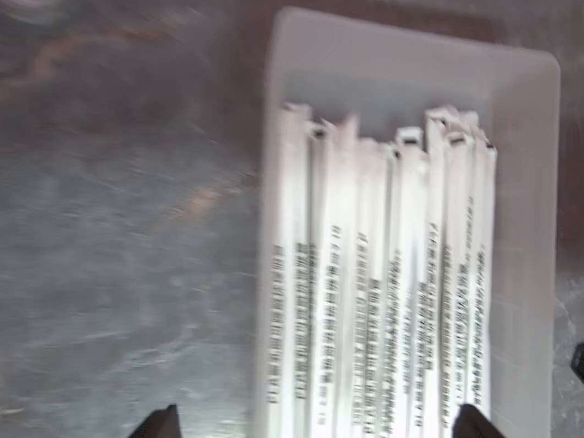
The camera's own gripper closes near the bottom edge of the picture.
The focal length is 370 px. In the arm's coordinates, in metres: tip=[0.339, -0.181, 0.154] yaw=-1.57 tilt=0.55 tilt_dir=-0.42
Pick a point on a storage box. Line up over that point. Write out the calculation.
Storage box: pixel (381, 73)
Where the gripper would land: (257, 306)
Gap right in the image ≈ 0.079 m
Gap up in the image ≈ 0.142 m
Image right, in the arm's axes = (cos(yaw), sin(yaw)) = (cos(-1.57), sin(-1.57)) = (0.001, -1.000)
Image up, in the arm's axes = (-sin(yaw), cos(yaw)) = (1.000, 0.001)
Move = gap right · image right + gap up · image up = 0.079 · (0.001, -1.000) + 0.142 · (1.000, 0.001) = (0.142, -0.079) m
Target = tip + move = (0.339, -0.181) + (0.142, -0.079) = (0.481, -0.260) m
Distance to move = √(0.142² + (-0.079)²) = 0.162 m
Already lined up (within 0.02 m)? 0.162 ≥ 0.02, so no
